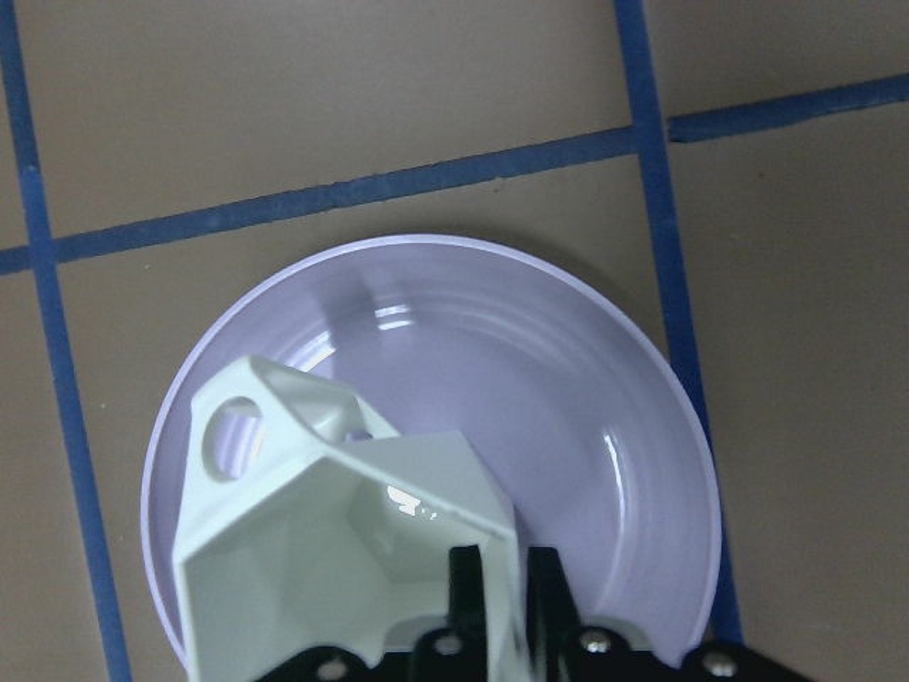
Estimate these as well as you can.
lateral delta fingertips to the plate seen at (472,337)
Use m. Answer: Roughly 0.008 m left.
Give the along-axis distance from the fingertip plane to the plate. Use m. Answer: Close to 0.078 m.
